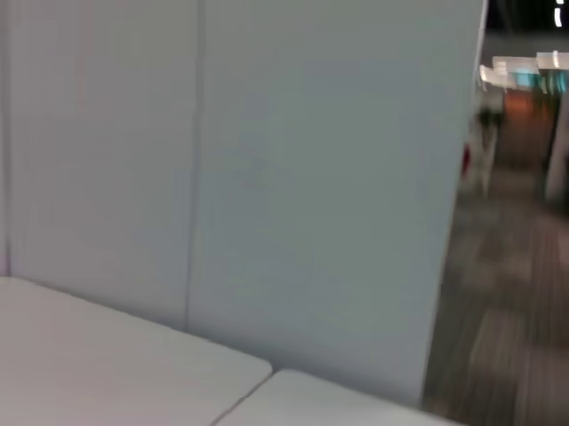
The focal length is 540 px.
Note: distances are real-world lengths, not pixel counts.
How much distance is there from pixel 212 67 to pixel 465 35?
359mm

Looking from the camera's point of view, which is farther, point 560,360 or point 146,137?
point 560,360

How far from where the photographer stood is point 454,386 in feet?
7.86

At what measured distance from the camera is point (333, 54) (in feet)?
2.39

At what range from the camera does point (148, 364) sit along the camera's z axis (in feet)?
2.56

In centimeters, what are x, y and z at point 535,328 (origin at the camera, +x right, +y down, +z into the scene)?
(147.0, 64.6, 312.8)

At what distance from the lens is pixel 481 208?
5.64m

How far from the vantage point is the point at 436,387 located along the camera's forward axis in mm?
2373

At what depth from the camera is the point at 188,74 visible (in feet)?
2.73

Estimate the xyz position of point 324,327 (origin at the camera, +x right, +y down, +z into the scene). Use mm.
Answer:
(69, 164, 802)

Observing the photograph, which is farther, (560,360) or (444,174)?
(560,360)

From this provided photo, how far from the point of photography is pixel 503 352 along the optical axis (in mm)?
2780

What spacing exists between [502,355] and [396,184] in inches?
93.52

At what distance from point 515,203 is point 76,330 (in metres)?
5.60

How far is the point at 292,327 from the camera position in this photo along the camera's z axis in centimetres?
82.7

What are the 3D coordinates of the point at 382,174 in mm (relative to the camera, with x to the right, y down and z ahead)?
(140, -56, 727)

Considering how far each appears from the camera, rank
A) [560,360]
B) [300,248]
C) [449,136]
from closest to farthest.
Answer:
[449,136]
[300,248]
[560,360]

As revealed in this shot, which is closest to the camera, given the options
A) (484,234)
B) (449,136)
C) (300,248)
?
(449,136)

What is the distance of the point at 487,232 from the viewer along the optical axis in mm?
5356

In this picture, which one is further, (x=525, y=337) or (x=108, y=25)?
(x=525, y=337)

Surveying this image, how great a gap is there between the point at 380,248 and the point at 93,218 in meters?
0.52

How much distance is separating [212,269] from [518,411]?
1.89 m

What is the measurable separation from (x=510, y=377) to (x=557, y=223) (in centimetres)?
360.2
